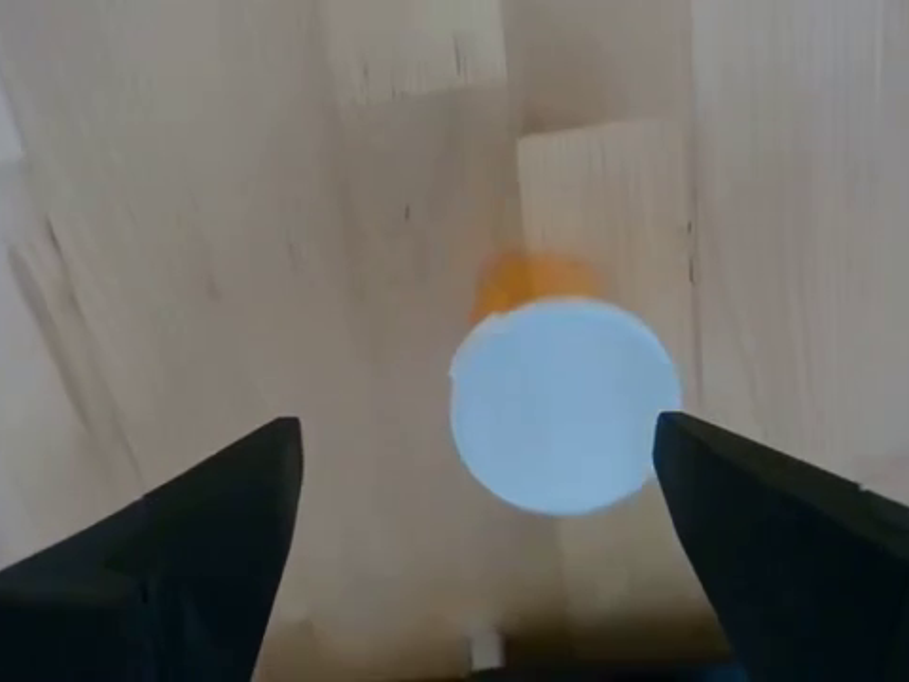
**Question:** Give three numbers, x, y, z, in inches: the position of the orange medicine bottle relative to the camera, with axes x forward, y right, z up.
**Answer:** (7.0, 1.2, 0.6)

